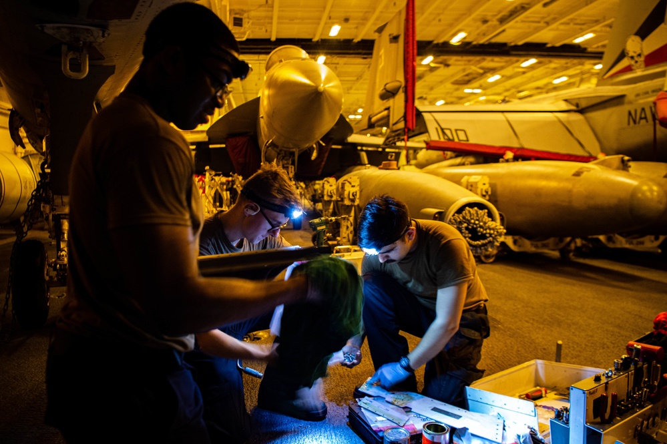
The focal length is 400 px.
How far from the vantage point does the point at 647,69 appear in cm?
660

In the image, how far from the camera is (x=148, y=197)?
27.5 inches

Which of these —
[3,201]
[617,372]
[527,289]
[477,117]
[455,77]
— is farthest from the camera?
[455,77]

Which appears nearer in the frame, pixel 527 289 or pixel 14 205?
pixel 527 289

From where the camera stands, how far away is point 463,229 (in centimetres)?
425

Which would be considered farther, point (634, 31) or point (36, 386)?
point (634, 31)

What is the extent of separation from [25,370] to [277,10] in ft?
31.3

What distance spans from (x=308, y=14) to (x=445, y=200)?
8.23 metres

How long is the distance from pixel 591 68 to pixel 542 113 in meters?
10.7

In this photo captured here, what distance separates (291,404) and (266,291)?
0.91 metres

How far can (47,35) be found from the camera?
224 cm

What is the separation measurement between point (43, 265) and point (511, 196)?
5.44 m

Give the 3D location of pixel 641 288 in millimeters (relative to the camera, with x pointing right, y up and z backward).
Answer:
(3713, -805, -4824)

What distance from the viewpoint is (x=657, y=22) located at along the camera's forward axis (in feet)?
20.7

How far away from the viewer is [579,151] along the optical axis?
7.12 meters

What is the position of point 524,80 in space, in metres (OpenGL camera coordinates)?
(8.35, 6.19, -17.48)

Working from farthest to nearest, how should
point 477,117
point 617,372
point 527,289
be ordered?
point 477,117, point 527,289, point 617,372

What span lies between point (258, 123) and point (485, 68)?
41.8ft

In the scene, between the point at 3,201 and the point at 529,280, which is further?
the point at 3,201

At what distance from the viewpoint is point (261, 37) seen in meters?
11.7

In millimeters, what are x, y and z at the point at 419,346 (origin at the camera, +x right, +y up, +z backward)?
(432, -626, -2004)

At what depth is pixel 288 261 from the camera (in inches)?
48.3

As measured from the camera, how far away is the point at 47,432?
6.43 ft
